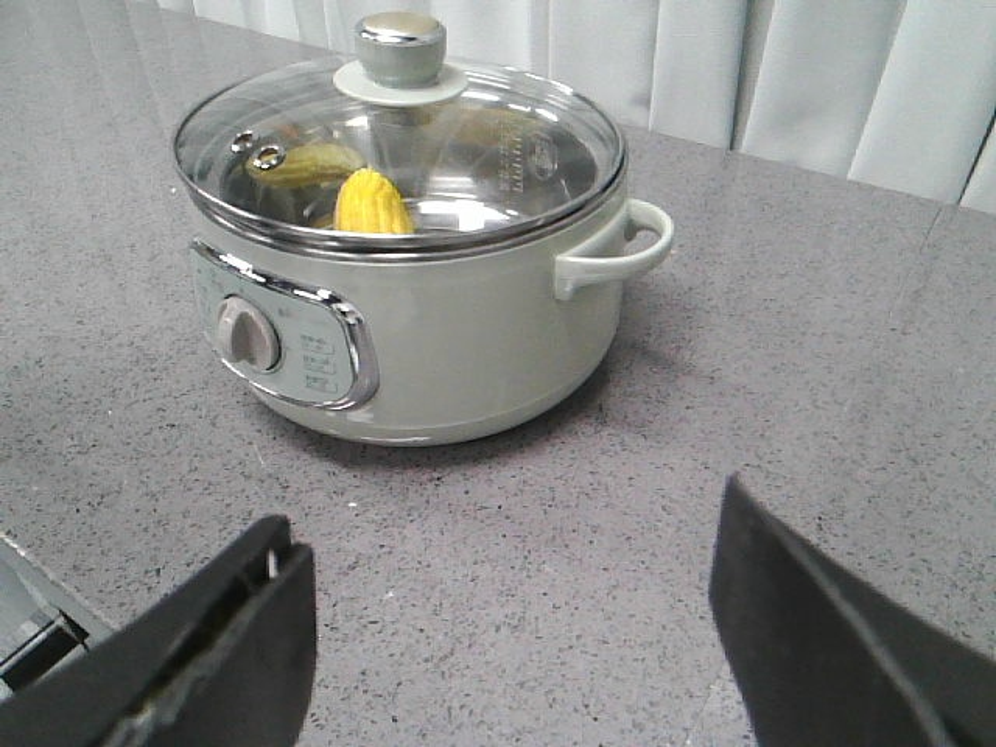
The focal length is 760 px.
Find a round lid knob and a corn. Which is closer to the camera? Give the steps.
Round lid knob: at (399, 45), depth: about 37.2 cm
Corn: at (368, 206), depth: about 45.3 cm
Comparison: 37.2 < 45.3
Closer: round lid knob
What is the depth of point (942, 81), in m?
0.606
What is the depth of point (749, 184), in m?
0.679
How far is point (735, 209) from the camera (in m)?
0.644
